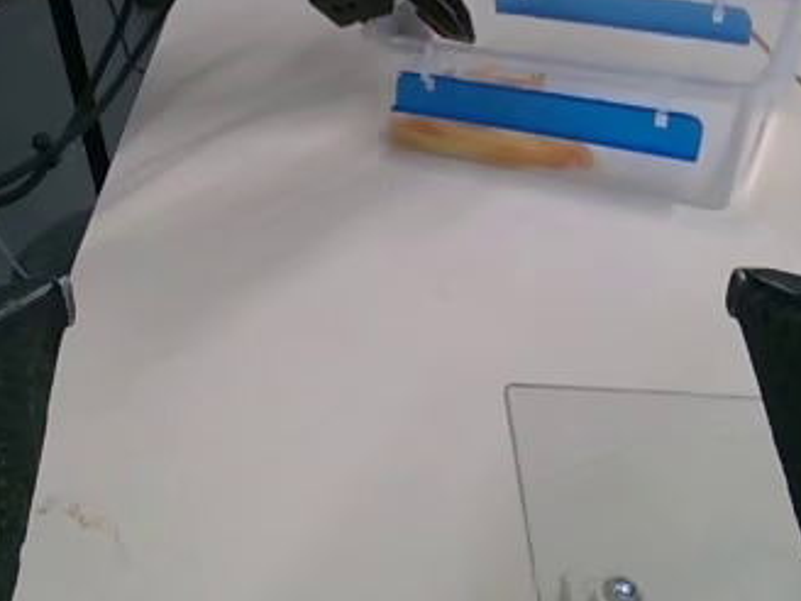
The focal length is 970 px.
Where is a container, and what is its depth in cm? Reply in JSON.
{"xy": [631, 81], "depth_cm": 42.1}
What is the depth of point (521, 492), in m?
0.30
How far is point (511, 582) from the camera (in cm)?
27.6
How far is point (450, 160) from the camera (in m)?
0.49
